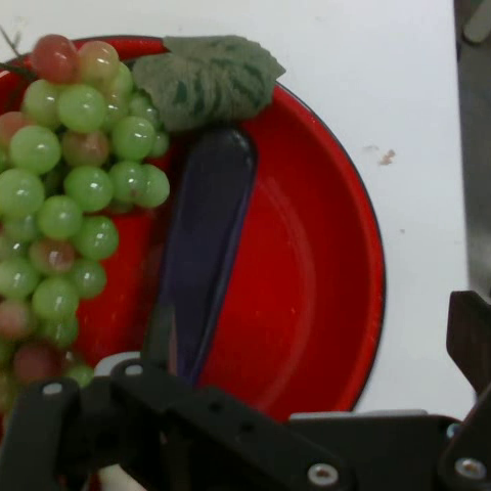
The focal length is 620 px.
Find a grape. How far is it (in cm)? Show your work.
Location: (49, 224)
Edges: (37, 217), (82, 217)
Apparent span = 82 - 37 = 45 px
Real span ≈ 1.8 cm
Depth = focal length · real span / apparent span = 620 · 1.8 / 45 = 24.8 cm
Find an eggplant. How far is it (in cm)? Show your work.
Location: (204, 246)
Edges: (165, 243), (235, 260)
Apparent span = √((235 - 165)² + (260 - 243)²) = 72 px
Real span ≈ 3.4 cm
Depth = focal length · real span / apparent span = 620 · 3.4 / 72 = 29.3 cm
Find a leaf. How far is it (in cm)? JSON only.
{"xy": [204, 80], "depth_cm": 30.6}
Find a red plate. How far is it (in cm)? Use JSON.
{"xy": [311, 286], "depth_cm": 32.4}
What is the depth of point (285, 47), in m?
0.382
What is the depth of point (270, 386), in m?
0.306
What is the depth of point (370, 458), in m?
0.108
